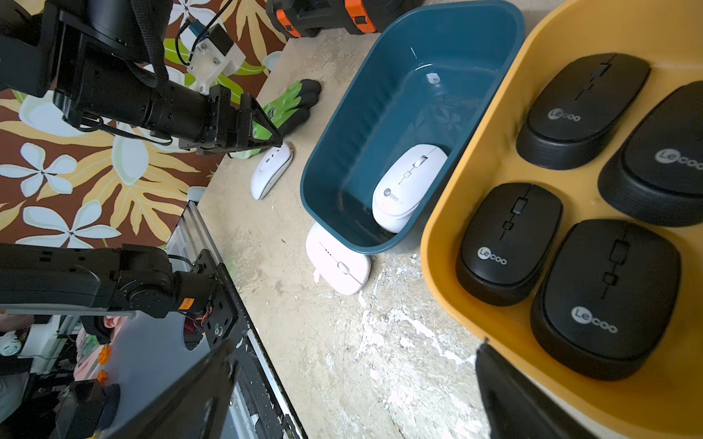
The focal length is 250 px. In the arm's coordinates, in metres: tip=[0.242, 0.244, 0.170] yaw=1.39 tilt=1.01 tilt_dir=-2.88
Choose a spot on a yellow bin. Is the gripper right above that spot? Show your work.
Yellow bin: pixel (633, 23)
Where the gripper would land: (454, 346)
Offset right in the picture ≈ 0.166 m
Offset up in the picture ≈ 0.203 m
Picture right, in the arm's axes = (cos(yaw), sin(yaw)) = (cos(1.39), sin(1.39)) = (0.180, 0.984)
Picture up, in the arm's axes = (-sin(yaw), cos(yaw)) = (-0.984, 0.180)
Move = offset right * picture right + offset up * picture up = 0.166 * (0.180, 0.984) + 0.203 * (-0.984, 0.180) = (-0.170, 0.200) m
New position = tip + move = (0.242, 0.244) + (-0.170, 0.200) = (0.072, 0.444) m
Length of the move = sqrt((-0.170)^2 + 0.200^2) = 0.262 m
Lined up (within 0.02 m)? 0.262 >= 0.02, so no
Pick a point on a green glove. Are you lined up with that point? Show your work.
Green glove: pixel (286, 112)
Where the gripper would land: (454, 346)
Offset right in the picture ≈ -0.235 m
Offset up in the picture ≈ 0.360 m
Picture right, in the arm's axes = (cos(yaw), sin(yaw)) = (cos(1.39), sin(1.39)) = (0.180, 0.984)
Picture up, in the arm's axes = (-sin(yaw), cos(yaw)) = (-0.984, 0.180)
Move = offset right * picture right + offset up * picture up = -0.235 * (0.180, 0.984) + 0.360 * (-0.984, 0.180) = (-0.397, -0.166) m
New position = tip + move = (0.242, 0.244) + (-0.397, -0.166) = (-0.155, 0.078) m
Length of the move = sqrt((-0.397)^2 + (-0.166)^2) = 0.430 m
Lined up (within 0.02 m)? 0.430 >= 0.02, so no
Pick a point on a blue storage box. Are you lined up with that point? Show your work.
Blue storage box: pixel (423, 87)
Where the gripper would land: (454, 346)
Offset right in the picture ≈ 0.009 m (measured parallel to the ground, though from here the point appears left of the landing spot)
Offset up in the picture ≈ 0.276 m
Picture right, in the arm's axes = (cos(yaw), sin(yaw)) = (cos(1.39), sin(1.39)) = (0.180, 0.984)
Picture up, in the arm's axes = (-sin(yaw), cos(yaw)) = (-0.984, 0.180)
Move = offset right * picture right + offset up * picture up = 0.009 * (0.180, 0.984) + 0.276 * (-0.984, 0.180) = (-0.270, 0.059) m
New position = tip + move = (0.242, 0.244) + (-0.270, 0.059) = (-0.028, 0.303) m
Length of the move = sqrt((-0.270)^2 + 0.059^2) = 0.276 m
Lined up (within 0.02 m)? 0.276 >= 0.02, so no
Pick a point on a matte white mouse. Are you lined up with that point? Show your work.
Matte white mouse: pixel (406, 182)
Where the gripper would land: (454, 346)
Offset right in the picture ≈ -0.017 m
Offset up in the picture ≈ 0.143 m
Picture right, in the arm's axes = (cos(yaw), sin(yaw)) = (cos(1.39), sin(1.39)) = (0.180, 0.984)
Picture up, in the arm's axes = (-sin(yaw), cos(yaw)) = (-0.984, 0.180)
Move = offset right * picture right + offset up * picture up = -0.017 * (0.180, 0.984) + 0.143 * (-0.984, 0.180) = (-0.144, 0.009) m
New position = tip + move = (0.242, 0.244) + (-0.144, 0.009) = (0.098, 0.253) m
Length of the move = sqrt((-0.144)^2 + 0.009^2) = 0.144 m
Lined up (within 0.02 m)? 0.144 >= 0.02, so no
